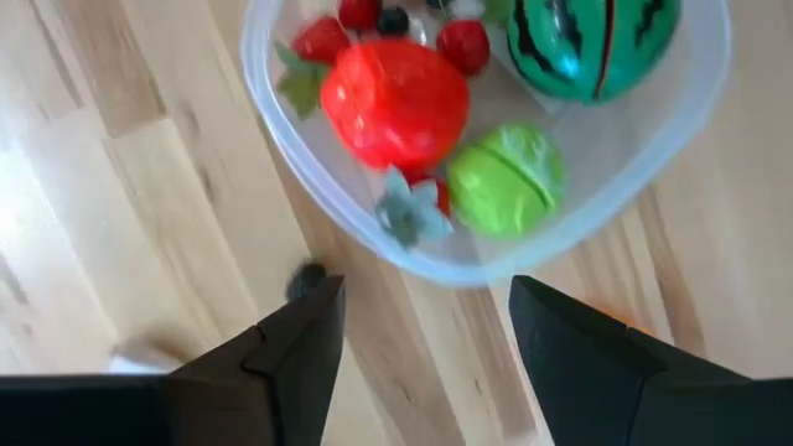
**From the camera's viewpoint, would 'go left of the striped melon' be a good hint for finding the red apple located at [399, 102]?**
yes

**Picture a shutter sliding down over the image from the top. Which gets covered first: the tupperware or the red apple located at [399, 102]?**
the red apple

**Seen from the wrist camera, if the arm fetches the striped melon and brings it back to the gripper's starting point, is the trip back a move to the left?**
yes

